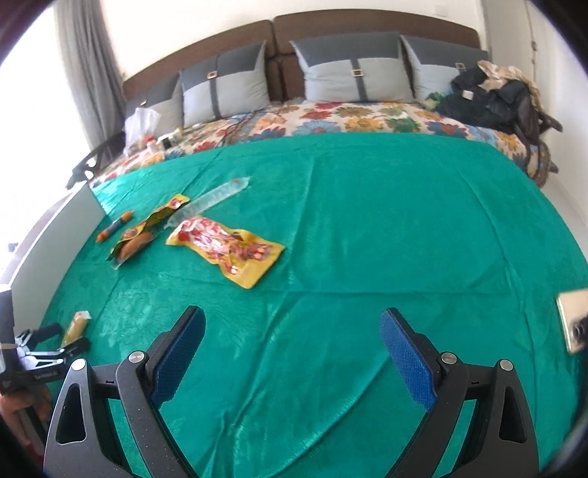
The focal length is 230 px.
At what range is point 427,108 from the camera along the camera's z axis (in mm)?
797

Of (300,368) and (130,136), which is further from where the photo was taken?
(130,136)

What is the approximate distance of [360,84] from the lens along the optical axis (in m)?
0.890

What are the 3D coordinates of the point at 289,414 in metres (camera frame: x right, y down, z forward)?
(-0.003, 0.117, 0.123)

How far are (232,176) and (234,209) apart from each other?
10.7 centimetres

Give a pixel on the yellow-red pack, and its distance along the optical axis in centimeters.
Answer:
(226, 251), 22.0 centimeters

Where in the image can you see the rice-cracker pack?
[76, 326]

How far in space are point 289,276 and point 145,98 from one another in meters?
1.674

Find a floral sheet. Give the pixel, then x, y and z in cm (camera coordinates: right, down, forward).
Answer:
(331,117), at (14.5, -46.8, 79.5)

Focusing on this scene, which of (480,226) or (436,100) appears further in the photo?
(436,100)

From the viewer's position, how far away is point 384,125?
0.668 m

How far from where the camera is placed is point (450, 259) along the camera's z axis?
18.6cm

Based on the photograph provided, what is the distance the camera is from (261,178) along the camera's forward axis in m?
0.351

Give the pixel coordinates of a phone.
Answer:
(572, 323)

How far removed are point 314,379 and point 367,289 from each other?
3.36 inches

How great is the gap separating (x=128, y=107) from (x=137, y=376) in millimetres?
1915

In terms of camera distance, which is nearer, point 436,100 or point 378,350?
point 378,350

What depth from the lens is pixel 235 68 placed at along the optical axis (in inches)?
38.03

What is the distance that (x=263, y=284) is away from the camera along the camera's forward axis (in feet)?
0.677

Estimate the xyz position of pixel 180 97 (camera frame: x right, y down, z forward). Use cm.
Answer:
(-70.7, -89.5, 113.4)

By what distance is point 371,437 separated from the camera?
10.1cm
